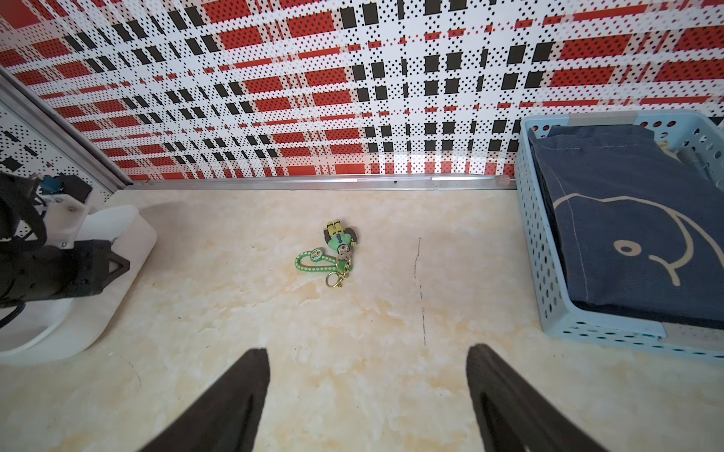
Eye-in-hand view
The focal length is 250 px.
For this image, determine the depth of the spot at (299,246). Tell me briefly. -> In camera coordinates, the spot at (299,246) has a depth of 42.7 centimetres.
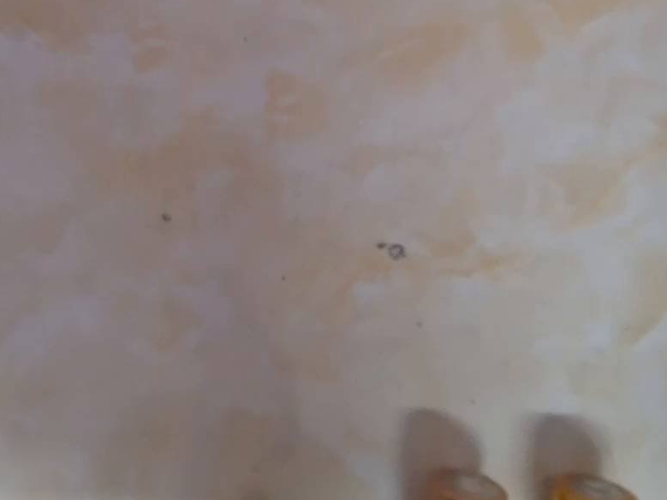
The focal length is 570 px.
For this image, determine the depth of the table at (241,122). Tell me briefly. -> In camera coordinates, the table at (241,122) has a depth of 11.4 centimetres.
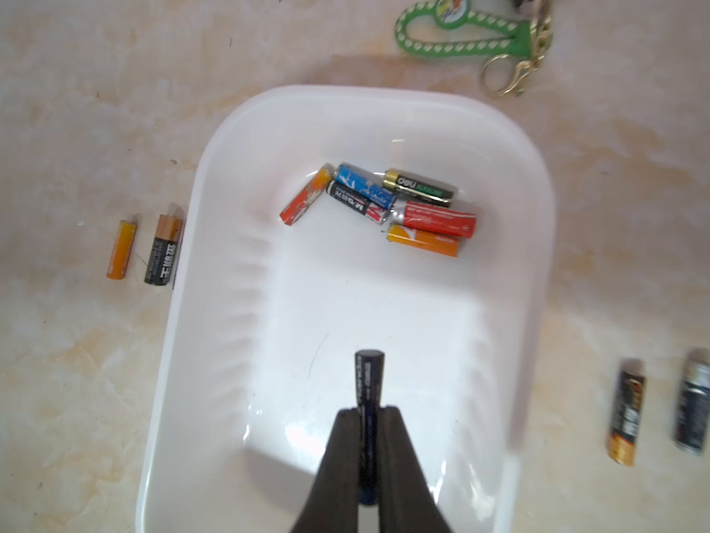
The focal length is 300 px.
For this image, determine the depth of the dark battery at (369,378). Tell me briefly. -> In camera coordinates, the dark battery at (369,378) has a depth of 9.0 centimetres.
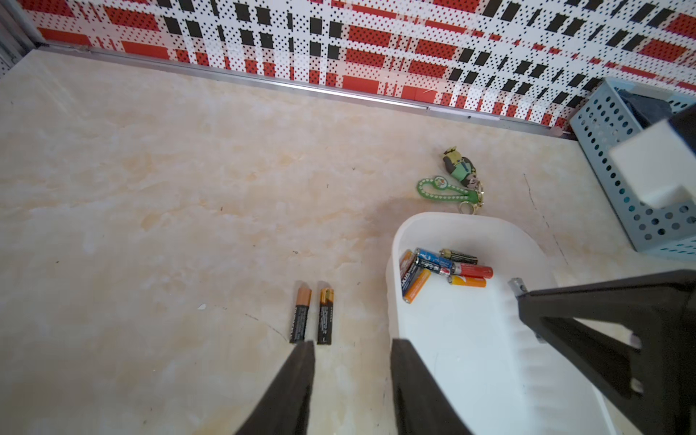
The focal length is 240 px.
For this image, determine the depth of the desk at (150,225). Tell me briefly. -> In camera coordinates, the desk at (150,225) has a depth of 26.4 centimetres.
